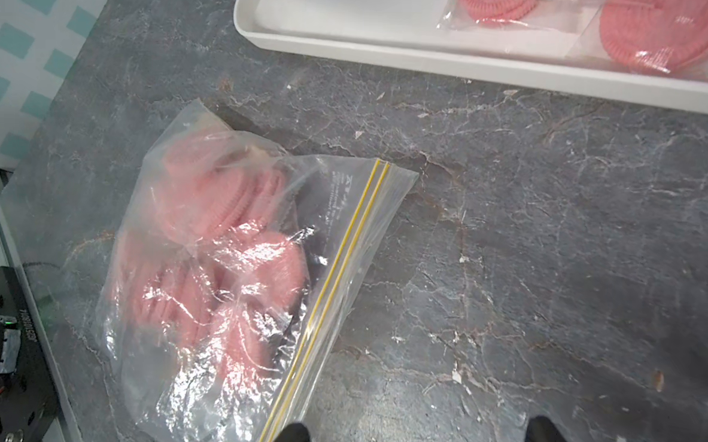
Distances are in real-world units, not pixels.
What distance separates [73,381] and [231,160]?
228 millimetres

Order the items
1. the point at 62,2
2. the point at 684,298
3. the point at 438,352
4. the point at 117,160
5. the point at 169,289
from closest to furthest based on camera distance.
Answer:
the point at 684,298 → the point at 438,352 → the point at 169,289 → the point at 117,160 → the point at 62,2

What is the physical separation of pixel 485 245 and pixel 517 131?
2.12 inches

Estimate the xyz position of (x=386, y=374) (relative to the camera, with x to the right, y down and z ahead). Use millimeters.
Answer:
(17, 69, 192)

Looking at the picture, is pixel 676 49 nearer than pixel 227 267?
Yes

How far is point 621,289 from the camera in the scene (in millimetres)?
142

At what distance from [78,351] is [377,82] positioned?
31.1cm

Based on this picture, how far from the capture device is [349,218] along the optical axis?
0.197 meters

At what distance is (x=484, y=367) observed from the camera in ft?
0.543

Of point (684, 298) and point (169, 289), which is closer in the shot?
point (684, 298)

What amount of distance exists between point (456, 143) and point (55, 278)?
1.290 ft

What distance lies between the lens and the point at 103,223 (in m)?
0.389

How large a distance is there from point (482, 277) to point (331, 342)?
0.265ft

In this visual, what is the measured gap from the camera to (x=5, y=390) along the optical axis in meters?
0.385

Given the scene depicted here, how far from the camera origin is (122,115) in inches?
16.70

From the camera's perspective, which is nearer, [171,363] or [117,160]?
[171,363]

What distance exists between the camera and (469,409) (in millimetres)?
165

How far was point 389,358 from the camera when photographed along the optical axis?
0.193 meters

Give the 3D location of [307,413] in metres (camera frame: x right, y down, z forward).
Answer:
(-0.023, 0.093, 0.213)

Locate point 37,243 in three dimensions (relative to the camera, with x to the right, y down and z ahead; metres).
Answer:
(-0.312, 0.022, 0.455)

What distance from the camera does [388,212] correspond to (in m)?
0.193

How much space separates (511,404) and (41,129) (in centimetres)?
59.5

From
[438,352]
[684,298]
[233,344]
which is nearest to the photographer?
[684,298]
